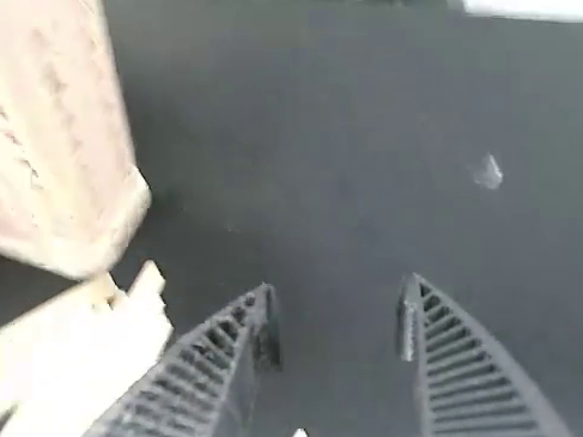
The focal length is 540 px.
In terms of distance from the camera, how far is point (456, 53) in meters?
0.40

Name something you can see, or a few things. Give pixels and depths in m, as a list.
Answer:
- basket [20,120]: 0.203 m
- loose chopsticks [44,383]: 0.251 m

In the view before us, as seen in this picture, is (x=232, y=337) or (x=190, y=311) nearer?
(x=232, y=337)

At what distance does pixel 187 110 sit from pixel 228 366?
0.886 ft

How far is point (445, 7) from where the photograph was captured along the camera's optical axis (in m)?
0.43

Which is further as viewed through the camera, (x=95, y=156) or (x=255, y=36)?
(x=255, y=36)

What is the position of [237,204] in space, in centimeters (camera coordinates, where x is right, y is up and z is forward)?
(-3.1, 0.8, 31.2)

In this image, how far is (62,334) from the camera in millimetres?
263

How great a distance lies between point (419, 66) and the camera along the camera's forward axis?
389mm

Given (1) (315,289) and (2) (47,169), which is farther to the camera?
(1) (315,289)

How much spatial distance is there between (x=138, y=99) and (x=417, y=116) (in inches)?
7.17

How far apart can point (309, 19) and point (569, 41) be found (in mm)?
200

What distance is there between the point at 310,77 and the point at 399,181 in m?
0.10

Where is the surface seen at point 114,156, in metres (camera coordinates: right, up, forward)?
(-0.088, 0.031, 0.275)

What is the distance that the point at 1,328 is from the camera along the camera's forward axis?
0.27 metres

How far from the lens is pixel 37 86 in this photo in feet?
0.68

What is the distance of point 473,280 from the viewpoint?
0.29 meters

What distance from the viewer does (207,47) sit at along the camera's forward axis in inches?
15.09
